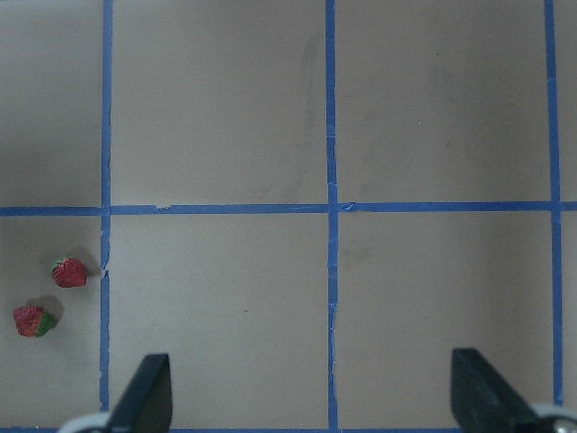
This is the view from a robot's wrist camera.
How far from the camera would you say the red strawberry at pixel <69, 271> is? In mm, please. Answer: 467 mm
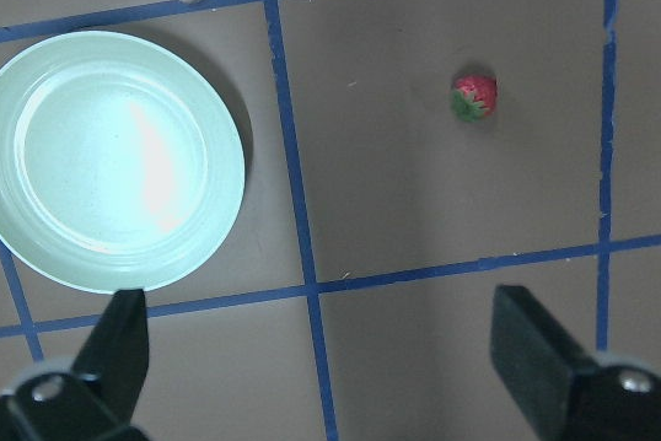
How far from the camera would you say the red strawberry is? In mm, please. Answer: 398 mm
